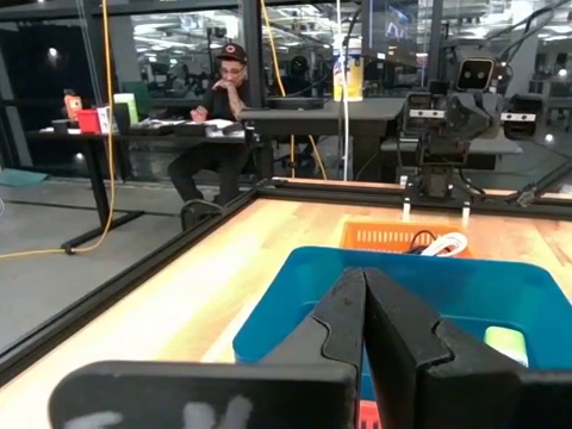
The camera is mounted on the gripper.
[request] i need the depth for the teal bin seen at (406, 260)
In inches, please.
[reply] 15.6 in.
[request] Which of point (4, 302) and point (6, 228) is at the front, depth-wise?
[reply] Point (4, 302).
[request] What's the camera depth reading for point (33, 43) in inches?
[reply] 159.2 in.
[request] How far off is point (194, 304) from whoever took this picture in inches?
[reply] 17.7 in.
